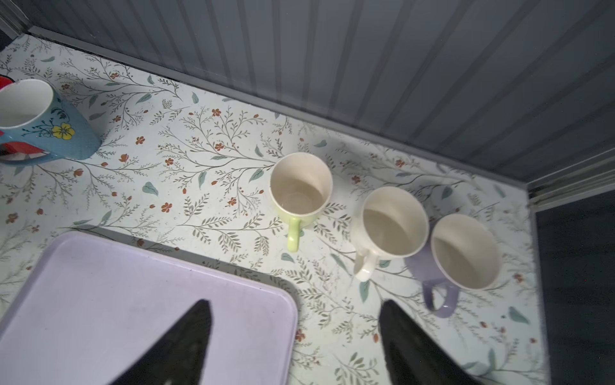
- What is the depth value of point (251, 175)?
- 15.2 in
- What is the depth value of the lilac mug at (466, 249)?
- 11.7 in
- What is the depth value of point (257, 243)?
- 13.5 in
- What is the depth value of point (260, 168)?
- 15.4 in
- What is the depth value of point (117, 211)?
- 13.8 in
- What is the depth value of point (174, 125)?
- 16.4 in
